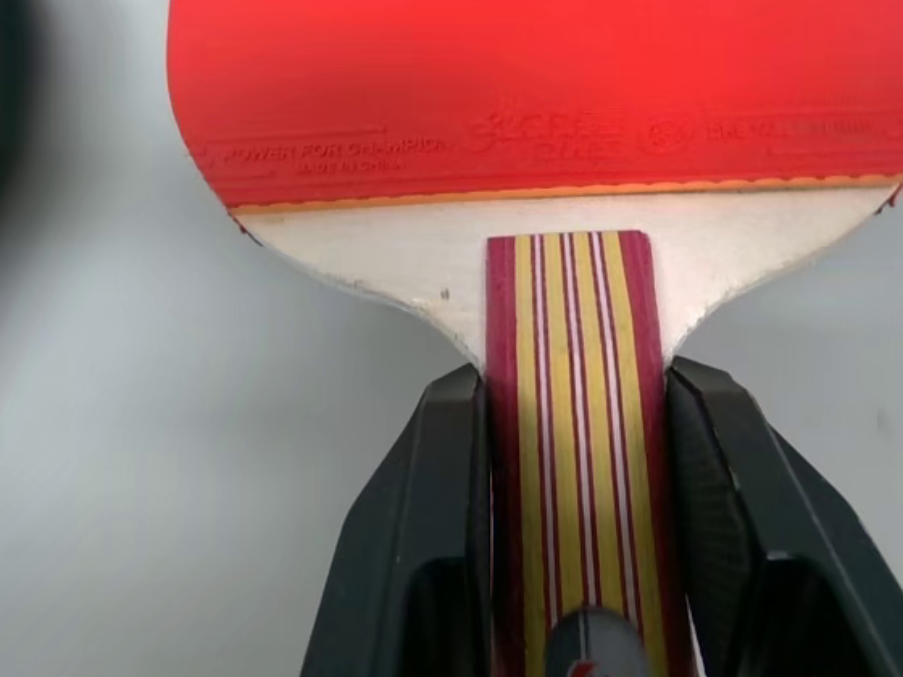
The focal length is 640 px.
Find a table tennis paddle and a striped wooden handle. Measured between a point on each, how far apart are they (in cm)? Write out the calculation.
Table tennis paddle: pixel (550, 145), depth ≈ 10.0 cm
Striped wooden handle: pixel (574, 360), depth ≈ 8.2 cm
Gap across the image ≈ 3.3 cm
Depth gap = 10.0 - 8.2 = 1.8 cm
Total distance = √(gap across the image² + depth gap²) = √(3.3² + 1.8²) = 3.8 cm
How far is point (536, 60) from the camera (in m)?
0.10
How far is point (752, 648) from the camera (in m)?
0.06
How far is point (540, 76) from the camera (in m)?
0.10
